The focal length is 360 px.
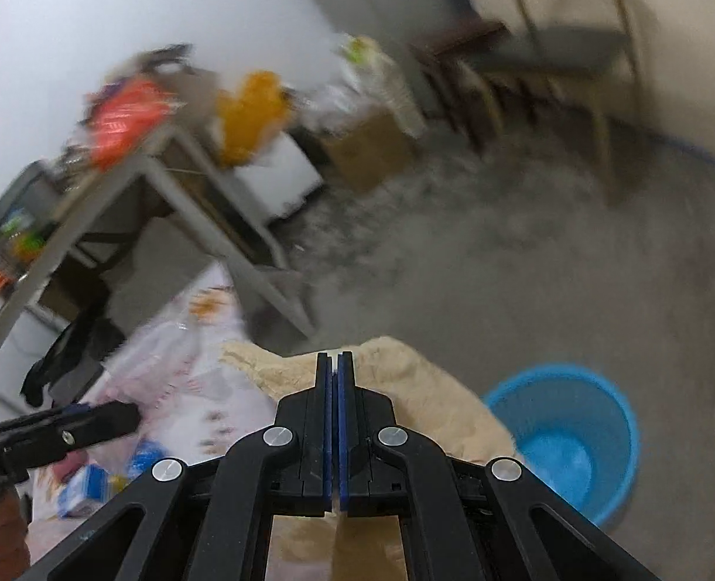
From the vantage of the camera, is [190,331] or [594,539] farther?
[190,331]

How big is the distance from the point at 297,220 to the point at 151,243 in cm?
61.3

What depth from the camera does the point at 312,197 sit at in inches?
61.33

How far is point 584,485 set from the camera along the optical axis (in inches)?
15.97

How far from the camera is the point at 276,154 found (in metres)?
1.426

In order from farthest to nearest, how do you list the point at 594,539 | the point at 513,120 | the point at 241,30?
the point at 241,30 → the point at 513,120 → the point at 594,539

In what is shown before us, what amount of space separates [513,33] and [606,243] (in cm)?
65.3

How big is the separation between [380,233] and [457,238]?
27.4 cm

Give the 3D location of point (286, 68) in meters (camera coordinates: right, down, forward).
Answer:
(-0.362, -1.168, 1.617)

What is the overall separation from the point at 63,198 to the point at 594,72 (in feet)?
3.713

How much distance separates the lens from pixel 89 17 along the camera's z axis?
104.8cm

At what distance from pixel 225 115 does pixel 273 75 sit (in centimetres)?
29.0

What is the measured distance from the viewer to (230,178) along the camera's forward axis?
1.420 m

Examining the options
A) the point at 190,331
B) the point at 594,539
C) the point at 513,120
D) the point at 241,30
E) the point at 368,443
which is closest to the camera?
the point at 594,539

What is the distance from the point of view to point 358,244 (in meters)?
1.175

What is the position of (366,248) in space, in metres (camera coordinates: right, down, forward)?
(0.030, -0.135, 1.141)

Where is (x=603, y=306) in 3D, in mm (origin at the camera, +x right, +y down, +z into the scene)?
(519, 36, 631)

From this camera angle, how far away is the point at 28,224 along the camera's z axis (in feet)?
1.830

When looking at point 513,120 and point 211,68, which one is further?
point 211,68

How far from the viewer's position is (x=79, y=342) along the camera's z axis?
938 mm

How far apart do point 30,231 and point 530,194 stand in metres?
1.298

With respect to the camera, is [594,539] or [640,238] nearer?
[594,539]

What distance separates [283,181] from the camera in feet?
4.768
